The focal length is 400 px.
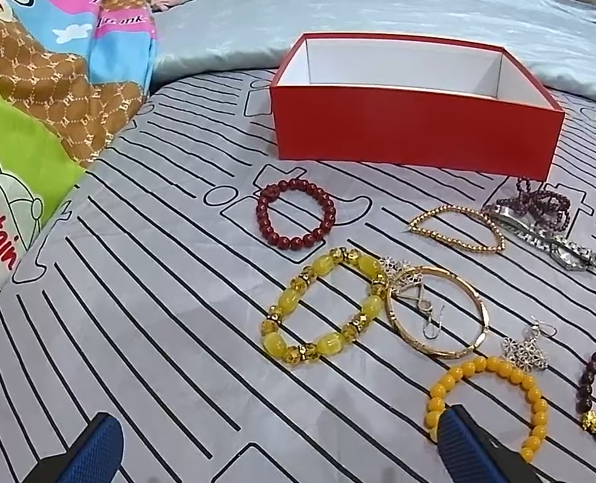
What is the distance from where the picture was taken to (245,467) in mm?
156

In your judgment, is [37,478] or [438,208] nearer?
[37,478]

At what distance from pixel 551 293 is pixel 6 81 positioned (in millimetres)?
527

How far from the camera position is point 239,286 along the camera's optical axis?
233 millimetres

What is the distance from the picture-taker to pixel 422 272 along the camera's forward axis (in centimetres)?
23.2

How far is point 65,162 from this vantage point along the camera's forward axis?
1.268 feet

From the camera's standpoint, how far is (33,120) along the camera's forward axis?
1.156 feet

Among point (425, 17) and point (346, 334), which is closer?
point (346, 334)

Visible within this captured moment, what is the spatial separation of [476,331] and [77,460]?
19.5cm

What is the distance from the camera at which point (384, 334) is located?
204mm

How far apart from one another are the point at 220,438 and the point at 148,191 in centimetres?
21.6

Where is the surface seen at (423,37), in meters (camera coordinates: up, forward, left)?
(0.230, 0.395, -0.140)

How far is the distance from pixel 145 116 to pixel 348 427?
40.9 cm

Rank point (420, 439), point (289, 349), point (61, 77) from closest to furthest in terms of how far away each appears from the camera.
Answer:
point (420, 439) → point (289, 349) → point (61, 77)

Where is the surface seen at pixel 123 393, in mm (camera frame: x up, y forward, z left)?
(-77, 185, 91)

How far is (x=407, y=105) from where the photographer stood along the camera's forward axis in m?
0.276

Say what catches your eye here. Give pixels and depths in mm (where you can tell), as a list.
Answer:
- thin gold bead chain (457, 228)
- gold bangle (436, 320)
- dark red bead bracelet (294, 213)
- yellow stone bracelet (319, 309)
- red box (415, 122): 285 mm

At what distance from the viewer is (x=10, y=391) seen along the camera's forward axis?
0.601 feet
